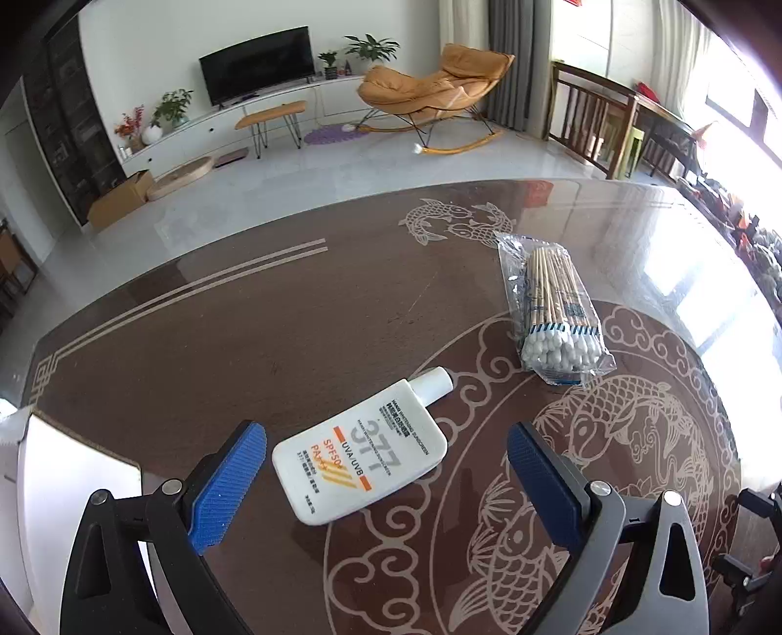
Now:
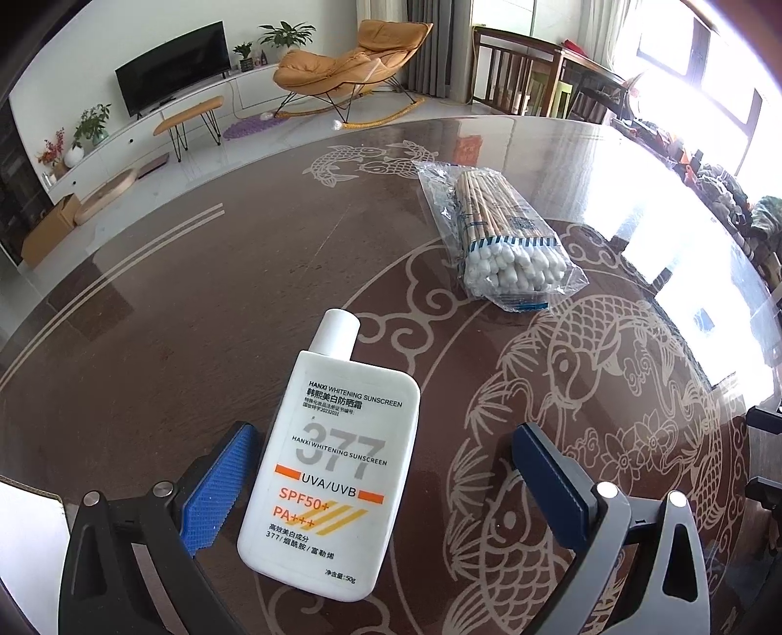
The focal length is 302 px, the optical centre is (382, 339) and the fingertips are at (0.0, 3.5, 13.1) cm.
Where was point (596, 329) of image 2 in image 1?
[616, 404]
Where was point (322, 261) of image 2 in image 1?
[414, 317]
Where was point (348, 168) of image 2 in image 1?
[439, 227]
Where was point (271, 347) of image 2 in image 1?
[370, 381]
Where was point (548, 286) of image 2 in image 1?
[583, 368]
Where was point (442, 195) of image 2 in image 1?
[515, 270]
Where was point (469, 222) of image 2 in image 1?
[534, 305]
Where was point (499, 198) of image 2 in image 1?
[561, 282]
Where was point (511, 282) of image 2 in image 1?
[556, 361]
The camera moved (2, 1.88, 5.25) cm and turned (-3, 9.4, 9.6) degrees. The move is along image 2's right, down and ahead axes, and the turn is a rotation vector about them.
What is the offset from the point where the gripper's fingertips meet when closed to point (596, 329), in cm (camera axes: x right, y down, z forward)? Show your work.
Match in image 1: (616, 404)
Lens distortion: too large to triangulate
Estimated depth ≈ 15.8 cm
Right of the camera ≈ 13.7 cm
Down from the camera ≈ -0.6 cm
Offset = (right, down, depth) - fingertips = (13.7, -0.6, 15.8) - (0.0, 3.5, 13.1) = (13.7, -4.1, 2.7) cm
Between the fingers? no
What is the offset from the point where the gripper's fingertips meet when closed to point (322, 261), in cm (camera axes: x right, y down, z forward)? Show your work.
Match in image 1: (414, 317)
Lens distortion: too large to triangulate
Estimated depth ≈ 18.3 cm
Right of the camera ≈ -3.8 cm
Down from the camera ≈ -4.9 cm
Offset = (right, down, depth) - fingertips = (-3.8, -4.9, 18.3) - (0.0, 3.5, 13.1) = (-3.8, -8.4, 5.2) cm
Between the fingers? no
